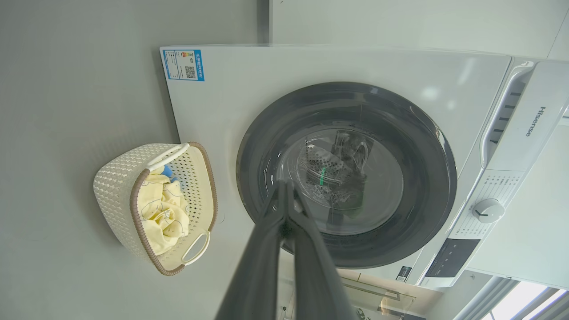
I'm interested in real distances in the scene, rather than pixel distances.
The straight-line distance between the spot at pixel (372, 110) and the spot at pixel (236, 84) is 11.1 inches.
The straight-line distance between the spot at pixel (183, 130) and the spot at pixel (334, 90) is 15.1 inches.
The straight-line distance between the spot at pixel (316, 187) and the spot at pixel (212, 151) is 11.6 inches.
